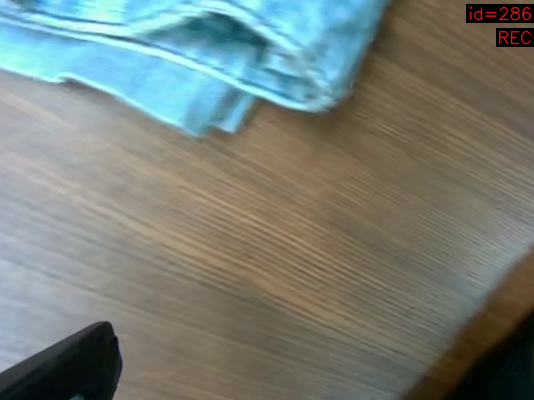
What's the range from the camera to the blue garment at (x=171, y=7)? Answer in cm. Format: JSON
{"estimate_cm": 13.5}

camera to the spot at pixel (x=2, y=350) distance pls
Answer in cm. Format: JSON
{"estimate_cm": 21.6}

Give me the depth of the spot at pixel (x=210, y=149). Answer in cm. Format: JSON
{"estimate_cm": 20.4}

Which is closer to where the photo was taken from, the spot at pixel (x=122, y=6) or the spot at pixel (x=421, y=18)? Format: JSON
{"estimate": "spot at pixel (x=122, y=6)"}

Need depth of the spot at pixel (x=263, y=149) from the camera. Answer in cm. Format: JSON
{"estimate_cm": 20.5}

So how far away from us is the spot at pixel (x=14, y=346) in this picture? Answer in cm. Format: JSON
{"estimate_cm": 21.6}

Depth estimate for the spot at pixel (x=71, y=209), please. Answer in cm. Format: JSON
{"estimate_cm": 20.5}

